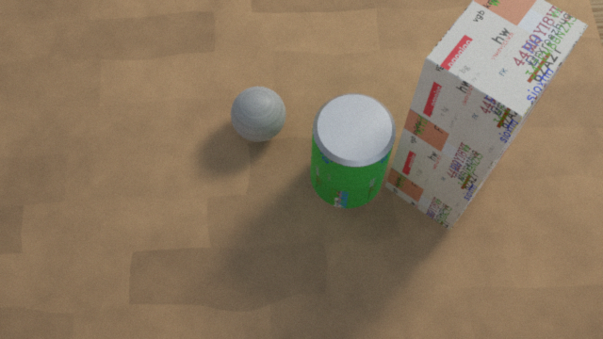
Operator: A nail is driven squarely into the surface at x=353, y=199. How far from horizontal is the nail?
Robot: Roughly 0 deg.
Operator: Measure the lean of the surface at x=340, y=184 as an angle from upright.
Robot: Roughly 0 deg.
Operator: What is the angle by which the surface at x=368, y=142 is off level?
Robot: Roughly 0 deg.
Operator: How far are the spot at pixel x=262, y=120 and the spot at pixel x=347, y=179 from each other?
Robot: Roughly 11.3 centimetres.
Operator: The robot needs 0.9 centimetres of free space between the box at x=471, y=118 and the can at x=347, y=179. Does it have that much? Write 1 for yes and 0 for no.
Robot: 0
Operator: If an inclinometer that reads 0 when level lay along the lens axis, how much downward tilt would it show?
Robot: Roughly 66 deg.
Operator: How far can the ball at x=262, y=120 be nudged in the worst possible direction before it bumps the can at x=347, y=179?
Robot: Roughly 4.2 centimetres.
